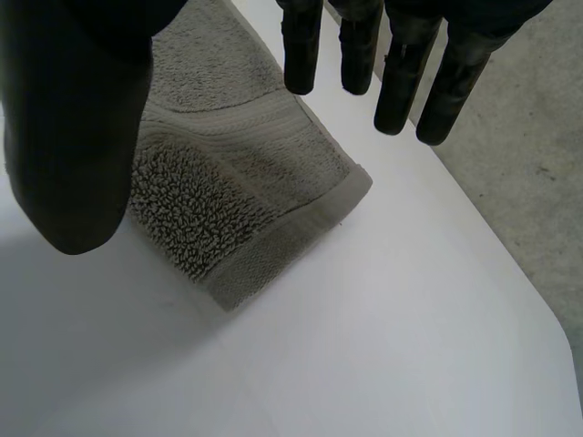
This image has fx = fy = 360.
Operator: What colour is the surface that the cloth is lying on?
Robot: The surface is white.
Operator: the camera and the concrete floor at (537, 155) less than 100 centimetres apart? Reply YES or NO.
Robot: YES.
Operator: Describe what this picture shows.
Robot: A grey towel lies on a white table beneath the dark fingers of a robot hand, with a grey floor visible beyond the table's edge.
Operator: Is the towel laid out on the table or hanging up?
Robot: Laid out on the table
